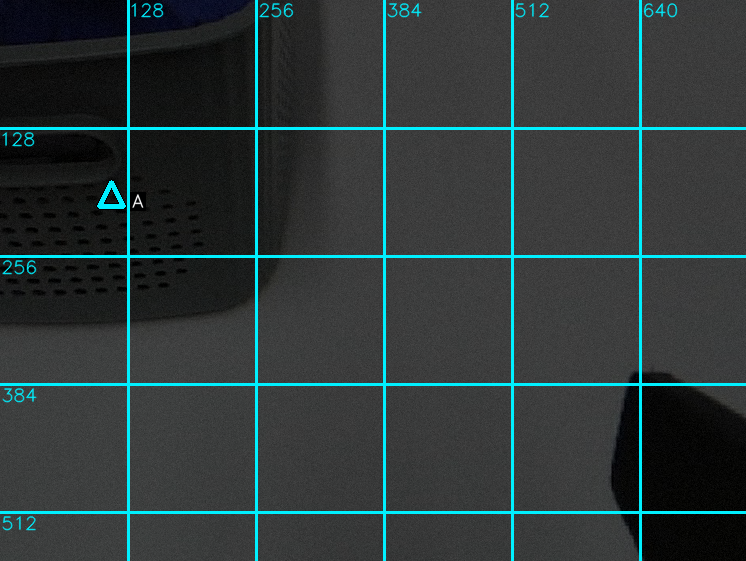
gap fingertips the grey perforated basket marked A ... 237 mm.
